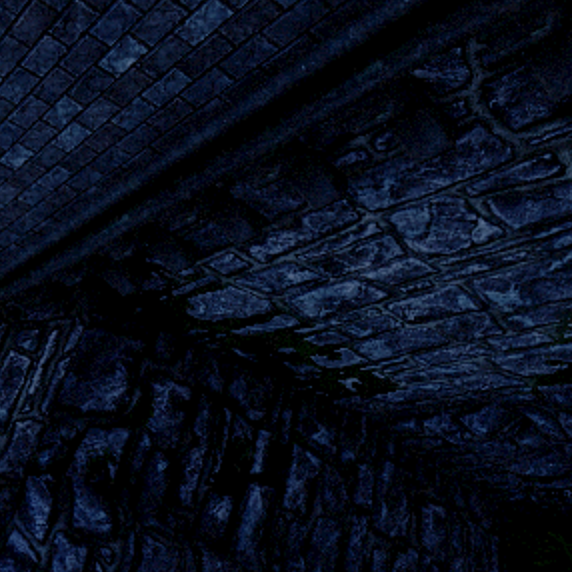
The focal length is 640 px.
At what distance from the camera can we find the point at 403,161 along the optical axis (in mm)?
4631

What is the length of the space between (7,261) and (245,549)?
4623mm

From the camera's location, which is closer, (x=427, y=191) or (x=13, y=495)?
(x=427, y=191)

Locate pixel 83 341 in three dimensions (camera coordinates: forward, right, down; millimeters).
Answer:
(8187, -2534, 638)

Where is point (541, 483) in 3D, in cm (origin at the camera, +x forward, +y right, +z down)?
(1013, 394, 297)

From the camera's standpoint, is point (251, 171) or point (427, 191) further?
point (427, 191)

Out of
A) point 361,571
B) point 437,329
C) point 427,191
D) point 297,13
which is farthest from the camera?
point 361,571

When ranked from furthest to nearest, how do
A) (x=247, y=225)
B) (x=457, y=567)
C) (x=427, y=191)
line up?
(x=457, y=567)
(x=247, y=225)
(x=427, y=191)

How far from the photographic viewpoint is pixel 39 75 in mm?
3697

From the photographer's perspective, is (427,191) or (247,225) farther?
(247,225)

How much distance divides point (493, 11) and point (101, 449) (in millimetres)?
6464

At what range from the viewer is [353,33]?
2.98 metres

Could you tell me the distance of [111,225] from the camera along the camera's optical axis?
5422 millimetres

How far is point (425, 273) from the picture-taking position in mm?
6051

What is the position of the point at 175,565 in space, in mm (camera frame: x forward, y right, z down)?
(7384, -1204, 2994)

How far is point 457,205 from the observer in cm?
501

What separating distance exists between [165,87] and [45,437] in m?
5.30

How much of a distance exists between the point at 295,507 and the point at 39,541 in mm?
3412

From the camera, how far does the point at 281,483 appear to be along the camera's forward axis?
358 inches

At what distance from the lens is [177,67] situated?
345cm

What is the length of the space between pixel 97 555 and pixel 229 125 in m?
5.17

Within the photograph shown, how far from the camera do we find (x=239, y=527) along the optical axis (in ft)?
27.5

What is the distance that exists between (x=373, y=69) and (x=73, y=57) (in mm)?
1683
